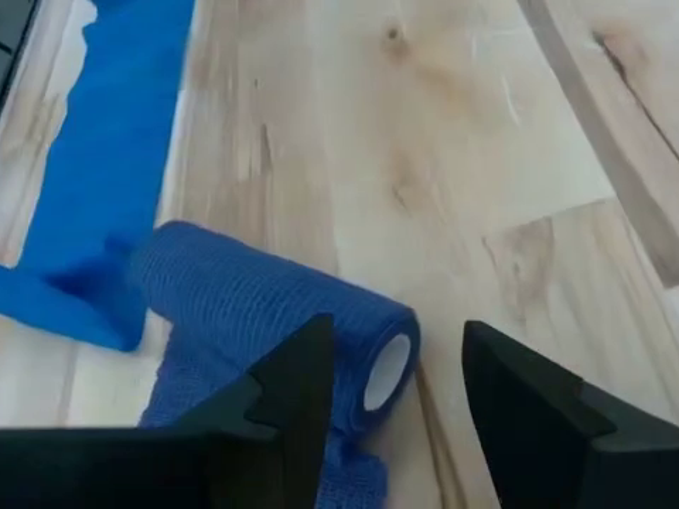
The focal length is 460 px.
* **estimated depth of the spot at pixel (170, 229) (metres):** 0.162
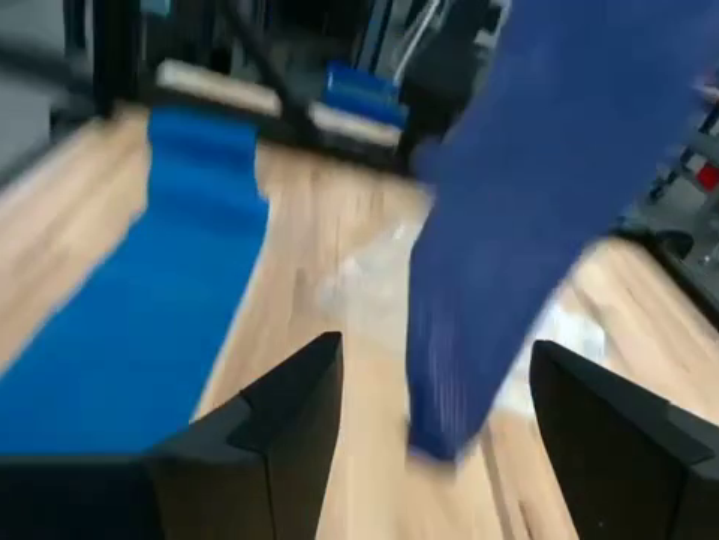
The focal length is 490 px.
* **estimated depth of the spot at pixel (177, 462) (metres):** 0.038
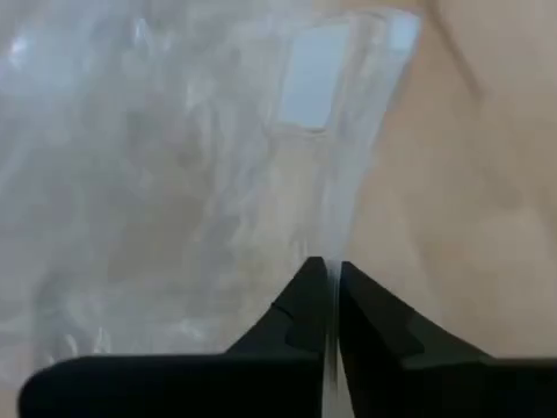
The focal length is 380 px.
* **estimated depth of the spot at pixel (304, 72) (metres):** 0.158
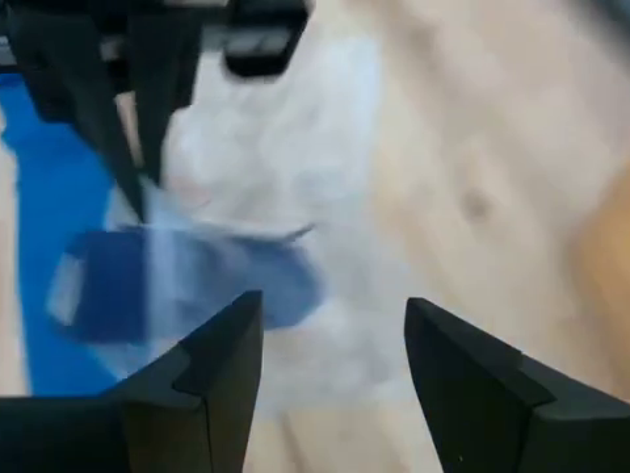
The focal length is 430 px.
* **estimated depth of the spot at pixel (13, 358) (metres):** 0.334
